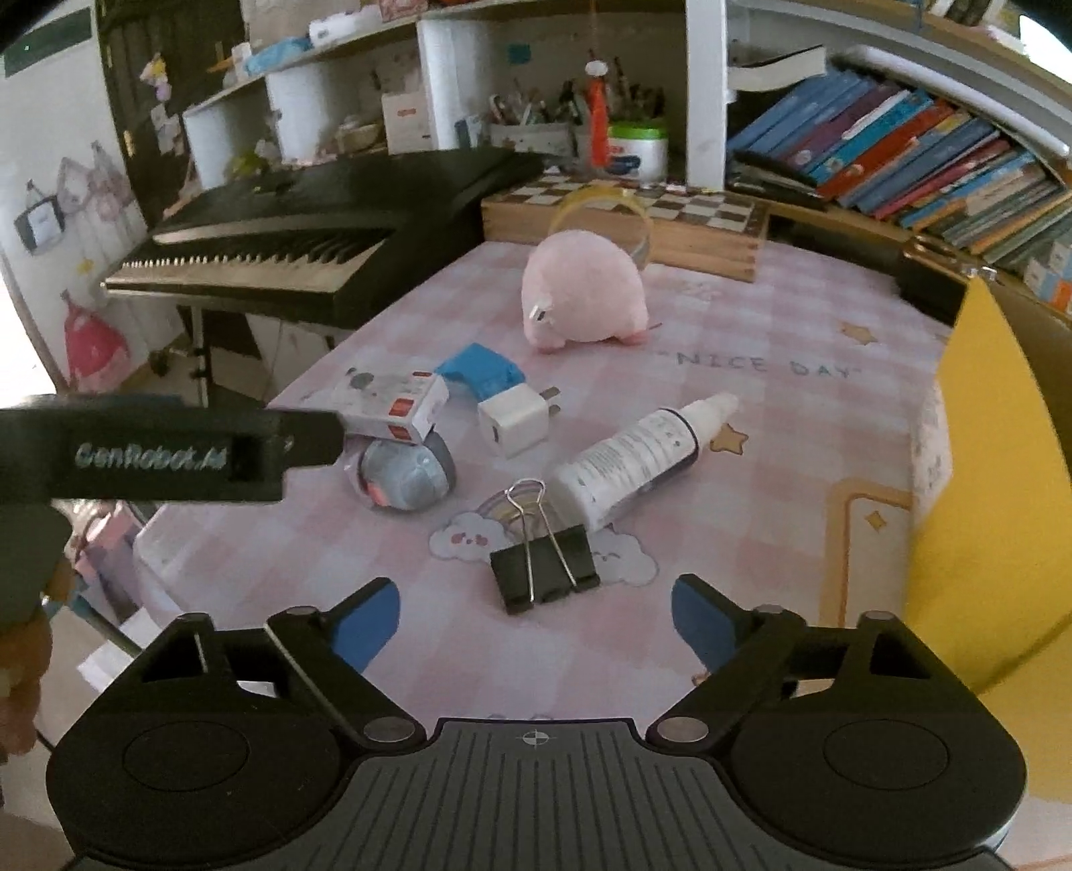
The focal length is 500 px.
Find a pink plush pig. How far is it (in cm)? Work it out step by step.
Position in the image: (582, 289)
Edge pixels: (521, 294), (642, 283)
Size in the image = sqrt((642 - 521)^2 + (294 - 283)^2) = 121 px
Real size: about 7.8 cm
Distance = focal length * real size / size in the image = 500 * 7.8 / 121 = 32.2 cm
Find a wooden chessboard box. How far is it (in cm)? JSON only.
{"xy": [712, 234], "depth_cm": 39.0}
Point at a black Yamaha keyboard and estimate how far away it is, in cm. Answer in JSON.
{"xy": [329, 243], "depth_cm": 51.2}
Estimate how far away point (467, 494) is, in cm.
25.1
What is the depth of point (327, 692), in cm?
6.2
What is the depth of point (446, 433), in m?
0.283
